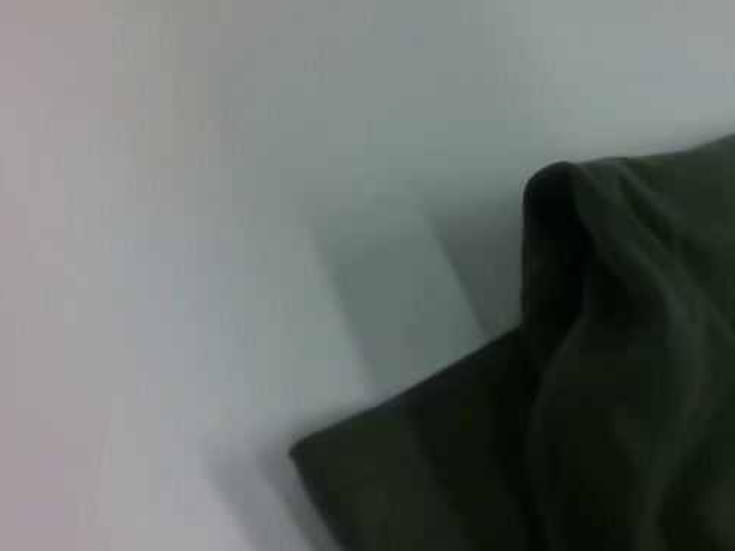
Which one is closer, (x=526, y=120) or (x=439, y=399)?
(x=439, y=399)

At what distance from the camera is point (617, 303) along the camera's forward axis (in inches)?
7.69

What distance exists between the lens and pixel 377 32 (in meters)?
0.27

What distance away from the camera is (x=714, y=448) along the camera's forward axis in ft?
0.64

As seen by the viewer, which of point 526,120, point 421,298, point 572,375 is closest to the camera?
point 572,375

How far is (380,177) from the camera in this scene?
9.58 inches

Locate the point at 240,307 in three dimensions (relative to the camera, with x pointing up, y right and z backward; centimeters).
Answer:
(-0.8, -3.0, -21.3)

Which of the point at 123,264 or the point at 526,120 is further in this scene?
the point at 526,120

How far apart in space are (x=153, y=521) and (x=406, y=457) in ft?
0.18

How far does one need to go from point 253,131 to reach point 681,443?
12.9 centimetres

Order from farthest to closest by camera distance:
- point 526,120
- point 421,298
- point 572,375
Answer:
point 526,120
point 421,298
point 572,375

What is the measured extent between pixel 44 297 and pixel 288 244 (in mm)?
57

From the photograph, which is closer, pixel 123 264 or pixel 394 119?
pixel 123 264

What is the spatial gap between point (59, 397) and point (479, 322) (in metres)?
0.10

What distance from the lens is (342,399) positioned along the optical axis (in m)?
0.21

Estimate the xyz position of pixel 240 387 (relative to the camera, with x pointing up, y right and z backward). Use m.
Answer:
(-0.025, -0.028, -0.203)

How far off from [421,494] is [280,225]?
2.94 inches

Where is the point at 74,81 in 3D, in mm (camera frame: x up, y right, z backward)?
(48, -72, -228)

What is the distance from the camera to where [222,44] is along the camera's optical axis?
0.25m

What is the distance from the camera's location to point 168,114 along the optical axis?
9.13 inches

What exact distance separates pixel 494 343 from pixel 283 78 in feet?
0.30

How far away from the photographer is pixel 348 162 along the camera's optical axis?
24.2cm

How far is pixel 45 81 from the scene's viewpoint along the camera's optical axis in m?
0.23
